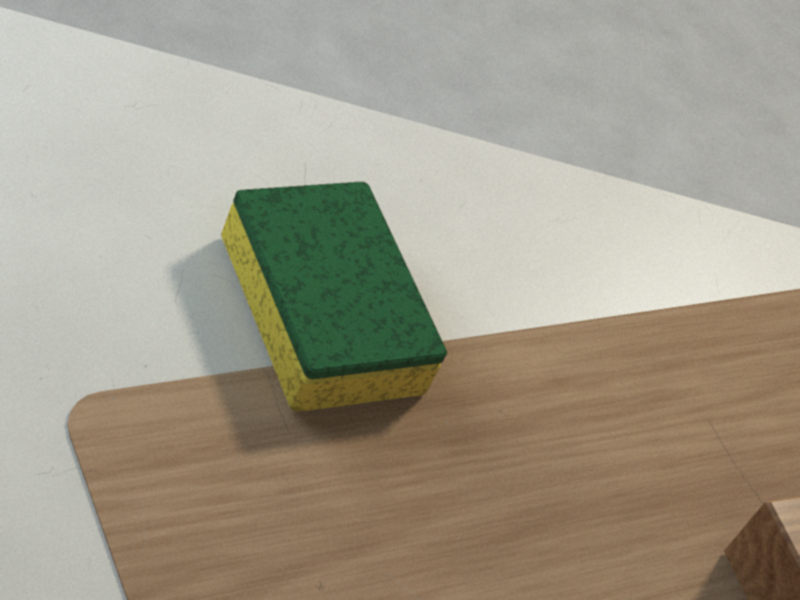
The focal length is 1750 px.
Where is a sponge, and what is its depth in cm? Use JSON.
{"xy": [331, 295], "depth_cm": 63.9}
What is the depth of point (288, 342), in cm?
62.8
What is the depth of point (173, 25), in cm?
180.1
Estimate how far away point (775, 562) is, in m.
0.63
